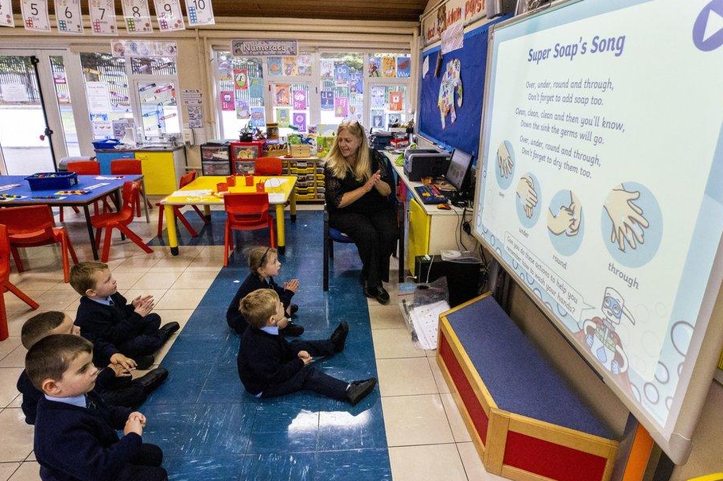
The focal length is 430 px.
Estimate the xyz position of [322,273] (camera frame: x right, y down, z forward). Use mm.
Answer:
(-352, 302, 3880)

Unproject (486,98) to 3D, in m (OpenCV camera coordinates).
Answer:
(0.70, -0.80, 2.39)

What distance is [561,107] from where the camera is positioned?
1.62m

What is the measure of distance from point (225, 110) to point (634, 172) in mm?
6649

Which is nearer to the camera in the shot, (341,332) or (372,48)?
(341,332)

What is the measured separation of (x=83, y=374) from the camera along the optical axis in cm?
150

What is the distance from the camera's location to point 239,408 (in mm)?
2258

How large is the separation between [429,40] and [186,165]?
4.21m

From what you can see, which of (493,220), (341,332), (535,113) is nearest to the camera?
(535,113)

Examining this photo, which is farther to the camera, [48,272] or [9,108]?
[9,108]

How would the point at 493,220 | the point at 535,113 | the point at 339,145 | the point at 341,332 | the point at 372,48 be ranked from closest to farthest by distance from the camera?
the point at 535,113, the point at 493,220, the point at 341,332, the point at 339,145, the point at 372,48

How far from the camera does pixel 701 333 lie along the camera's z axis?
1020 mm

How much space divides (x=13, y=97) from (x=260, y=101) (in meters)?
3.88

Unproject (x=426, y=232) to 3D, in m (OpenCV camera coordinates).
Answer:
(0.47, -0.06, 3.09)

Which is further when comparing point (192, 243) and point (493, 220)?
point (192, 243)

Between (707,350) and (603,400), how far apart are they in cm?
95

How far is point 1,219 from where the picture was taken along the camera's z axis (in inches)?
142

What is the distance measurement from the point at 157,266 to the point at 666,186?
3990 millimetres

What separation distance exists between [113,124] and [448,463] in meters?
7.04

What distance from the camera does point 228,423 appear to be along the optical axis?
7.07 feet

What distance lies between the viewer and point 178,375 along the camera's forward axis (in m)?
2.51

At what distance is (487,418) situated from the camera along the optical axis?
1837 mm

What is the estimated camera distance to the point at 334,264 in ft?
13.6
